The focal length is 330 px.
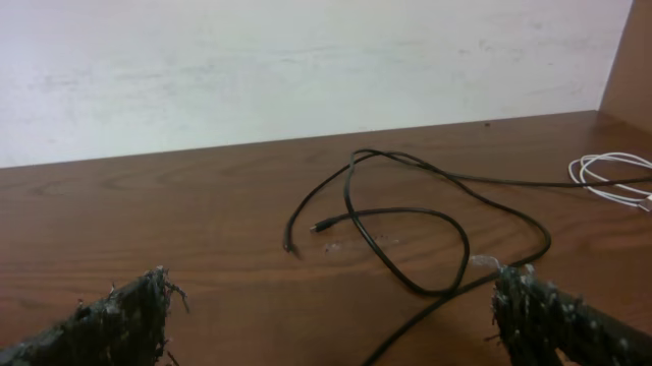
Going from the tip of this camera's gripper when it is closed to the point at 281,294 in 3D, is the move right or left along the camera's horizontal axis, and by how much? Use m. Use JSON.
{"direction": "left", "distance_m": 0.038}

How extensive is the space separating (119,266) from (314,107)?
0.386 metres

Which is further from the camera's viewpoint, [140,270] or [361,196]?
[361,196]

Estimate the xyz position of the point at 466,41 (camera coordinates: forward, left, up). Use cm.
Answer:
(55.3, -24.1, 23.7)

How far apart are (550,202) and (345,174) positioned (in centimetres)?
26.2

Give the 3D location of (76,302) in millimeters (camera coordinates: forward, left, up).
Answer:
(316, 238, -117)

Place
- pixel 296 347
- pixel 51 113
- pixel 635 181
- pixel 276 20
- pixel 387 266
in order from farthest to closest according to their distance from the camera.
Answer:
1. pixel 51 113
2. pixel 276 20
3. pixel 635 181
4. pixel 387 266
5. pixel 296 347

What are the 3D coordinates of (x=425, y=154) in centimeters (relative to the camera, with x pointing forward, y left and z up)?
(52.8, -16.3, 4.4)

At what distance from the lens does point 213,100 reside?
1.872 ft

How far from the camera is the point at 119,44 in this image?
1.687 feet

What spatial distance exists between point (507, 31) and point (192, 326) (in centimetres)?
62.7

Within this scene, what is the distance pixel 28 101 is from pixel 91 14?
0.194m

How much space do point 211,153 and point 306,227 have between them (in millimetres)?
291

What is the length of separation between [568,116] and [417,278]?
20.64 inches

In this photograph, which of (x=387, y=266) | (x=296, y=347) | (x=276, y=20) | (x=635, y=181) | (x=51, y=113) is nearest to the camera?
(x=296, y=347)

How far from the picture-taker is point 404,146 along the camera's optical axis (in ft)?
1.822

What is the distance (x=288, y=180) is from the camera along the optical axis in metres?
0.487

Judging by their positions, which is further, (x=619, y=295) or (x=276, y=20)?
(x=276, y=20)

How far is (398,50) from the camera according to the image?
0.553 meters

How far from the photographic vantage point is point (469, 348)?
24.9cm

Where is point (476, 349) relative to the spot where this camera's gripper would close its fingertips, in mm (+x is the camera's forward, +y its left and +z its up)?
(153, -116, -92)

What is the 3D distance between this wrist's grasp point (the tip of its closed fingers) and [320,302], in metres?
0.214

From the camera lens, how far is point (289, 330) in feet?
0.899

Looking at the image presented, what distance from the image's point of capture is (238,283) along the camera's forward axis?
0.323m

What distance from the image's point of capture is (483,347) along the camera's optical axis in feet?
0.816

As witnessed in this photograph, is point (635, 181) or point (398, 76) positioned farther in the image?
point (398, 76)

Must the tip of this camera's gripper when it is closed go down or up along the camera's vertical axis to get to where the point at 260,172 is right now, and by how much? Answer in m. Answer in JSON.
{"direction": "up", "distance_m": 0.049}
